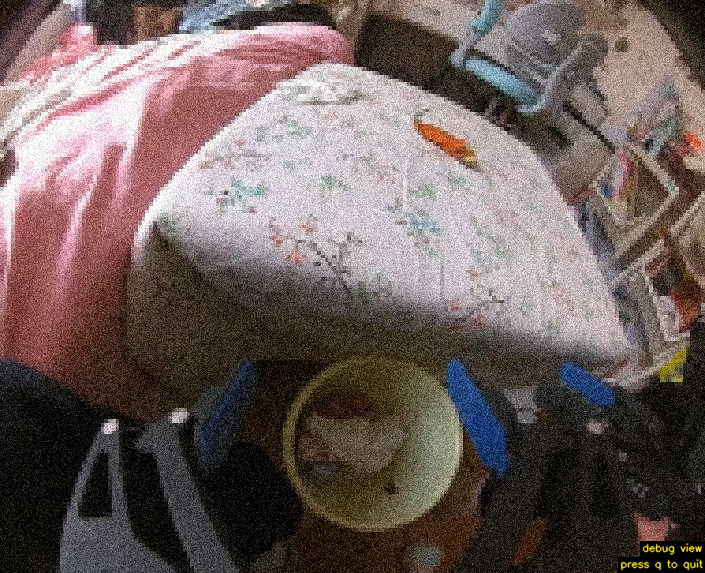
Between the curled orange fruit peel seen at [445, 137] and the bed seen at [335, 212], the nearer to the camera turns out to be the bed.
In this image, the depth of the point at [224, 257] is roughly 16 cm.
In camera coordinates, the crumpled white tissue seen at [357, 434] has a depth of 41 cm.
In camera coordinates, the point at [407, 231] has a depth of 19 cm.
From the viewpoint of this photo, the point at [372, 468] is 39 cm away.
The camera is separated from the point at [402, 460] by 38 cm.
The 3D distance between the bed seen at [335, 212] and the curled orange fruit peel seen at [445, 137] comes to 22 cm.
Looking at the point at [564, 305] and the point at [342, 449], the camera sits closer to the point at [564, 305].
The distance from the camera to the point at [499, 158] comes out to 35 cm.
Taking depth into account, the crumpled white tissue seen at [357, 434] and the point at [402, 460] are 9 cm apart.
